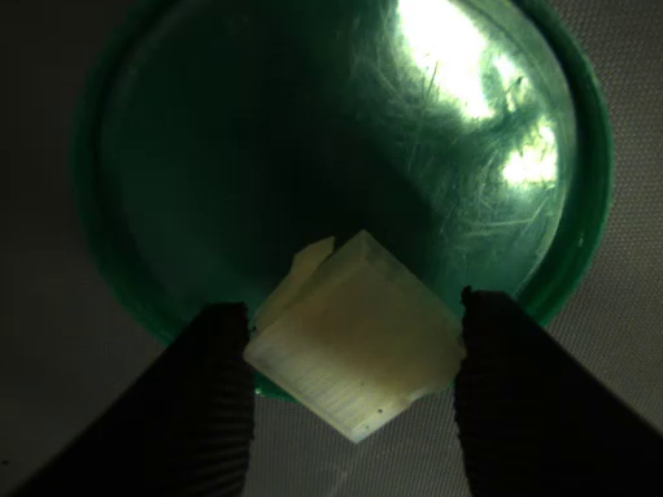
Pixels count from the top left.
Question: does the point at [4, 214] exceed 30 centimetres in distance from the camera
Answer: no

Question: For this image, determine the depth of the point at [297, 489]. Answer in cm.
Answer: In camera coordinates, the point at [297, 489] has a depth of 18 centimetres.

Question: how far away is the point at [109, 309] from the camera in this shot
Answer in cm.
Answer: The camera's distance to the point at [109, 309] comes out to 16 centimetres.

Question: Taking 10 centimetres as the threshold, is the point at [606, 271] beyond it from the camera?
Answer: yes

